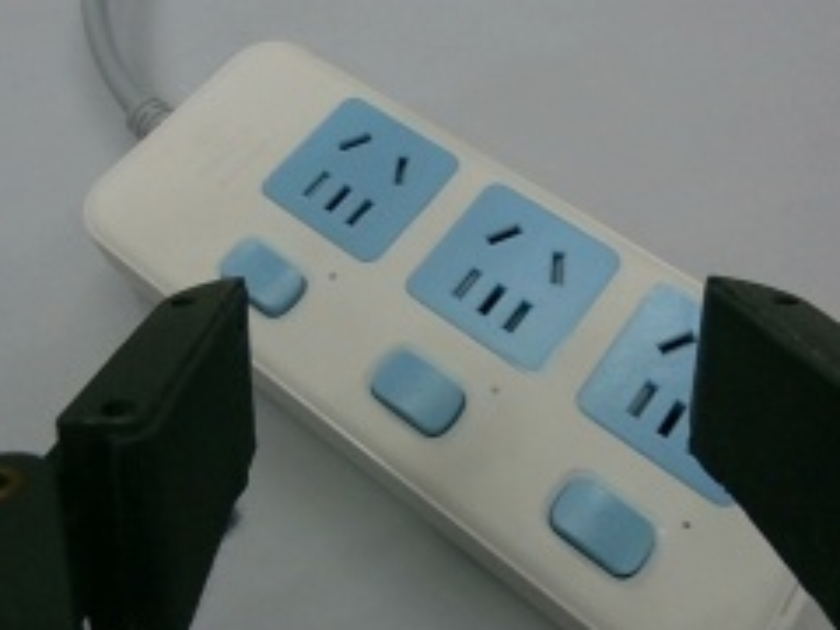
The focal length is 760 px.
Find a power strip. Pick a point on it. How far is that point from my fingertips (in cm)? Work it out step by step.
Where the fingertips would meet: pixel (482, 320), depth ≈ 11.2 cm
Power strip: pixel (477, 330), depth ≈ 15.5 cm
Ahead = object depth - fingertip depth = 15.5 - 11.2 = 4.3 cm
Right of the fingertips ≈ 0.3 cm
Down from the fingertips ≈ 0.5 cm
Distance = √(ahead² + right² + down²) = √(4.3² + 0.3² + 0.5²) = 4.3 cm
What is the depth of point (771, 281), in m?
0.190
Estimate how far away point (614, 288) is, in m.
0.158
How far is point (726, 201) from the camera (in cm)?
20.2
